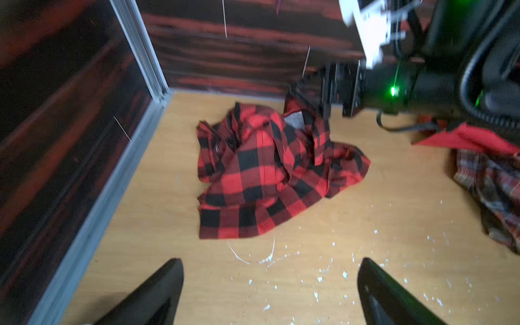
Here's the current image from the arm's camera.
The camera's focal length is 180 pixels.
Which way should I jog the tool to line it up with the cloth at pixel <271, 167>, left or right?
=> Right.
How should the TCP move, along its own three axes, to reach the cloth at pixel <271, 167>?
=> 0.019 m to the right, 0.088 m down, 0.272 m forward.
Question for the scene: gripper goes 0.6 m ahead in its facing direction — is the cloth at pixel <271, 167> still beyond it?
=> No.
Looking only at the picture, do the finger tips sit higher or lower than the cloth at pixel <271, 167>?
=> Lower.
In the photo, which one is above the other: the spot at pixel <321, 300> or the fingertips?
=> The fingertips.
